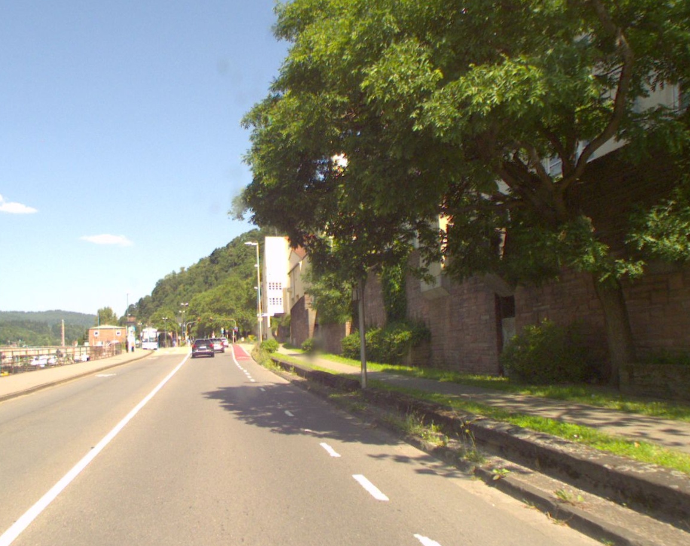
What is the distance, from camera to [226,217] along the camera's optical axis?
13.4 metres

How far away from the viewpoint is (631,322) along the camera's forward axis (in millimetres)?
13107

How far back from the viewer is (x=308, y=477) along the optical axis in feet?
20.4

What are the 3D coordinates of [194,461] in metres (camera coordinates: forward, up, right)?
(6.87, -2.31, -1.87)

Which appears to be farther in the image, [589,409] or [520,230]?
[520,230]

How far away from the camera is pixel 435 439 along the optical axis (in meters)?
8.05

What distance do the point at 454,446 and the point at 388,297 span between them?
19.5 m

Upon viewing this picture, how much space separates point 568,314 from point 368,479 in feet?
33.3

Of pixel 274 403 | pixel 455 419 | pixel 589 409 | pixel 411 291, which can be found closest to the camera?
pixel 455 419

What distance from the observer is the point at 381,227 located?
512 inches

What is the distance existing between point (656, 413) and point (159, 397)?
10539 millimetres

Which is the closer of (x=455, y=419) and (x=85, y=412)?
(x=455, y=419)

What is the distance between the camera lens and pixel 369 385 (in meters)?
13.0

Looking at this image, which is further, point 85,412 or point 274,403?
point 274,403

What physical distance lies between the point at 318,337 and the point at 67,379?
2052 cm

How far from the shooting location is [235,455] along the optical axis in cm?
720

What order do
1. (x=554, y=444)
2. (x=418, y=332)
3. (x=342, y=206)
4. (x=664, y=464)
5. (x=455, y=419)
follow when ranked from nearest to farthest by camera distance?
(x=664, y=464), (x=554, y=444), (x=455, y=419), (x=342, y=206), (x=418, y=332)

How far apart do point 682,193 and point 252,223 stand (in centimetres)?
816

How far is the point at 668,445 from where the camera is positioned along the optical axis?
22.1ft

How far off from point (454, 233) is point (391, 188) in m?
5.81

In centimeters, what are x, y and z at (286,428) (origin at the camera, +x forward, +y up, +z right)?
(952, -255, -100)

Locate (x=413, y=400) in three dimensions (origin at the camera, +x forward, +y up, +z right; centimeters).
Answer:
(1014, -213, 106)

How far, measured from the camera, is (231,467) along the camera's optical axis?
21.4 ft
